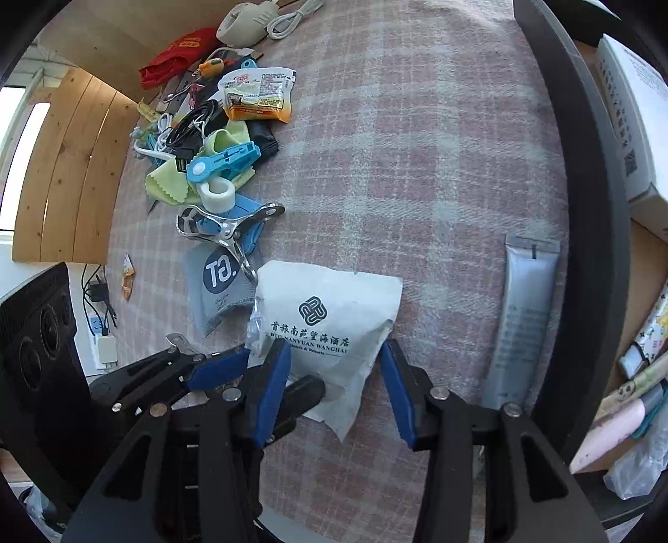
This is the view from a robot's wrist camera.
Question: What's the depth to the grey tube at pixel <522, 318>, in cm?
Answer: 8.8 cm

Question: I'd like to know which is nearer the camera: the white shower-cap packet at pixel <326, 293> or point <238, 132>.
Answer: the white shower-cap packet at pixel <326, 293>

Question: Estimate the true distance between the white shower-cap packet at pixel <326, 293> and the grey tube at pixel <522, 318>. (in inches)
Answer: 3.6 in

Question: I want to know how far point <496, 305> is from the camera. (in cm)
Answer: 9.8 cm

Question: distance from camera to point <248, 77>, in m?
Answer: 0.143 m

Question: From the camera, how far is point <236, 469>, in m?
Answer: 0.046 m

